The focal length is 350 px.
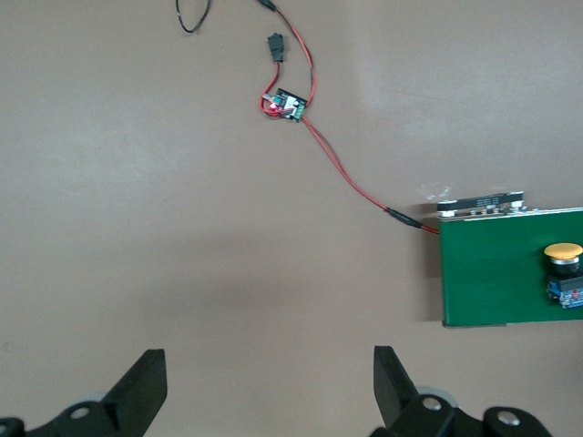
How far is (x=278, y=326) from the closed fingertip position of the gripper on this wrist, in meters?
0.45

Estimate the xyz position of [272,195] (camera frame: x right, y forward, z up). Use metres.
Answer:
(-0.034, 0.560, 0.043)

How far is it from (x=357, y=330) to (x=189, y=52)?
514mm

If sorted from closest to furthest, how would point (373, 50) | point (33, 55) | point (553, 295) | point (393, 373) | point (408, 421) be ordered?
point (408, 421), point (393, 373), point (553, 295), point (373, 50), point (33, 55)

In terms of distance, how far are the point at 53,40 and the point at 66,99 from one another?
0.301 feet

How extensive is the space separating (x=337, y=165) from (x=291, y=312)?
0.25m

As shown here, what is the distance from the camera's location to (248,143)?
0.55 meters

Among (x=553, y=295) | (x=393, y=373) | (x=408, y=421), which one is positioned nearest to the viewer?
(x=408, y=421)

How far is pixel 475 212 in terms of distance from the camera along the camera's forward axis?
472 millimetres

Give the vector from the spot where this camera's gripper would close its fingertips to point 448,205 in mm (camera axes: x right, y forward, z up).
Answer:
(215, 302, 85)

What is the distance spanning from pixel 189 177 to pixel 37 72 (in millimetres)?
303

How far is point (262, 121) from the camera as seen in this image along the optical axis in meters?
0.54

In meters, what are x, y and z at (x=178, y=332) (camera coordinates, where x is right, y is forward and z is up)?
(-0.204, 0.618, -0.194)

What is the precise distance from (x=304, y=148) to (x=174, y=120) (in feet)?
0.70

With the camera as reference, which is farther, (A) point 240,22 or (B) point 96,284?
(B) point 96,284

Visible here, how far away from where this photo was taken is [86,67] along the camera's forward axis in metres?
0.56

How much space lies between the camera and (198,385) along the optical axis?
0.63m

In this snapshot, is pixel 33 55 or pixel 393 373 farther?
pixel 33 55

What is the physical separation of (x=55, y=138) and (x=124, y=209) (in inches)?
6.52

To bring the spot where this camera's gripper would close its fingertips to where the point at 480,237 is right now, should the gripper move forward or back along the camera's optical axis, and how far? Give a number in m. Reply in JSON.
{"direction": "forward", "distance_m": 0.301}

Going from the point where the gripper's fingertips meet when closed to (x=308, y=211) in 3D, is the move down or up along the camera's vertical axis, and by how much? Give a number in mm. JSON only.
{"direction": "up", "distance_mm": 79}

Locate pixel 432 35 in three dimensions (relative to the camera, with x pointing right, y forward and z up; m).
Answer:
(0.196, 0.497, 0.265)

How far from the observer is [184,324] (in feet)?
2.02

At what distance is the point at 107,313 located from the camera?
629mm

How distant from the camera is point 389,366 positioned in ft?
0.42

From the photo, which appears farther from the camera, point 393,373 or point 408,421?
point 393,373

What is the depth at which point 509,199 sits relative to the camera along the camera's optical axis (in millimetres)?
480
